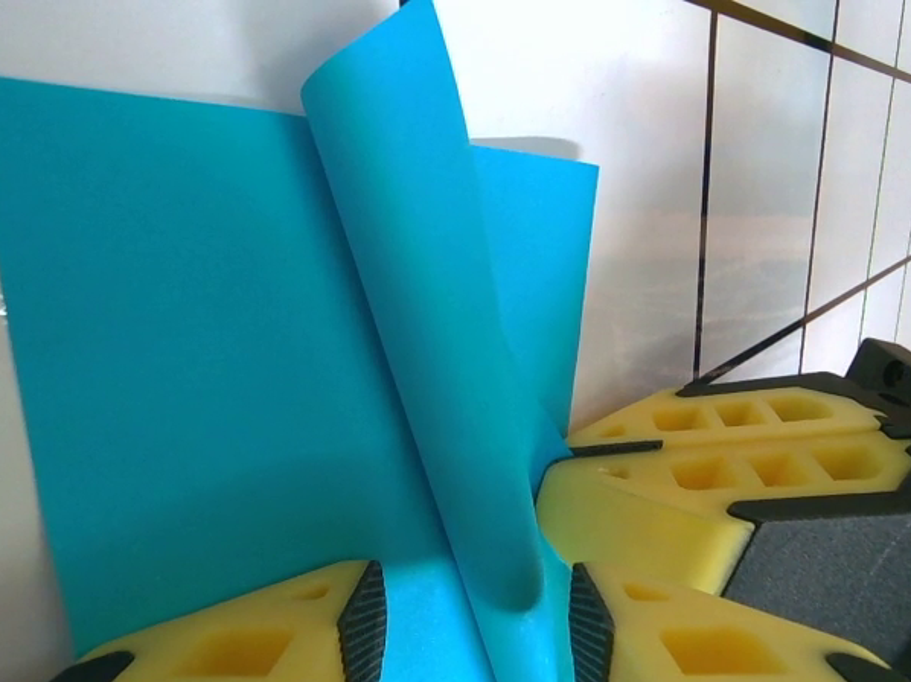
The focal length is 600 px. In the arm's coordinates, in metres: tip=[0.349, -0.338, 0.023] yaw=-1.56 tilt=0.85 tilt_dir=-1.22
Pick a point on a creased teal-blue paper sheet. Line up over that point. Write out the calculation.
Creased teal-blue paper sheet: pixel (246, 410)
Going straight down, the gripper lands at: (419, 558)
Gap right in the picture ≈ -0.028 m
Gap up in the picture ≈ 0.031 m
Picture right, in the arm's axes = (cos(yaw), sin(yaw)) = (cos(-1.56), sin(-1.56)) = (0.011, -1.000)
Picture up, in the arm's axes = (-sin(yaw), cos(yaw)) = (1.000, 0.011)
Move = gap right · picture right + gap up · picture up = -0.028 · (0.011, -1.000) + 0.031 · (1.000, 0.011) = (0.031, 0.028) m
Target = tip + move = (0.349, -0.338) + (0.031, 0.028) = (0.380, -0.310) m
Distance to move = √(0.031² + 0.028²) = 0.042 m
Already lined up (within 0.02 m)? 0.042 ≥ 0.02, so no
